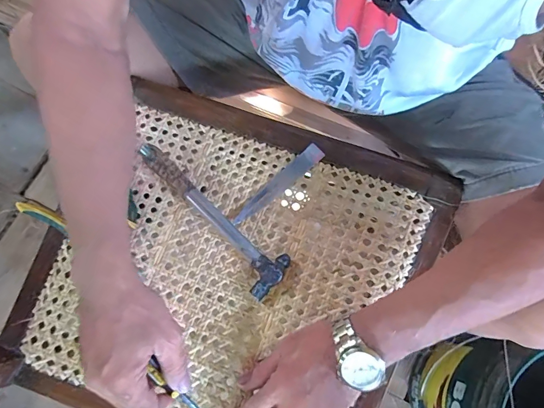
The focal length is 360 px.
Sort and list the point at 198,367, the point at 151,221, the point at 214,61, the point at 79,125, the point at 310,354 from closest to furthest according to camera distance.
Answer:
1. the point at 79,125
2. the point at 310,354
3. the point at 198,367
4. the point at 151,221
5. the point at 214,61

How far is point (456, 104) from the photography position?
1.506 ft

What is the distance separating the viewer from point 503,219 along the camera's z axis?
331 millimetres

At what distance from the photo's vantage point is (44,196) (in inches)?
36.13

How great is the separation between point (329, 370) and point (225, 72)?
0.421m

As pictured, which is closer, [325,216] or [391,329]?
[391,329]

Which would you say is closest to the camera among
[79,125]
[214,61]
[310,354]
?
[79,125]

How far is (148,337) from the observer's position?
324 millimetres

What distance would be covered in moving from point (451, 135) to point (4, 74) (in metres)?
1.125

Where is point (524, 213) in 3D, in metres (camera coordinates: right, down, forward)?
(0.224, 0.009, 0.317)

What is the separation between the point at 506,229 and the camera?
1.060 ft

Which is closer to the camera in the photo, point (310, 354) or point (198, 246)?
point (310, 354)

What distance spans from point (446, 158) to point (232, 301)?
31.8cm

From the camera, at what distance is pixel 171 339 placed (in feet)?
1.116

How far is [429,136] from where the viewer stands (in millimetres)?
475

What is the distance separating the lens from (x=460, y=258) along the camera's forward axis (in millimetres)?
341

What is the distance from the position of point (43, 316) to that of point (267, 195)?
0.300 m

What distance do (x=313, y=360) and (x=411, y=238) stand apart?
0.603 ft

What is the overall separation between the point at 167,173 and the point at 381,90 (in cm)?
27.7

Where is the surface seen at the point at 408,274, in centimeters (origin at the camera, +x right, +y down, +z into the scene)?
(15.9, 8.3, 42.2)

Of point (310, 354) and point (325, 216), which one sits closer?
point (310, 354)

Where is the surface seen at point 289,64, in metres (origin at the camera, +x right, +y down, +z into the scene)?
(0.021, -0.164, 0.427)

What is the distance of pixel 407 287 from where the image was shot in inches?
13.94
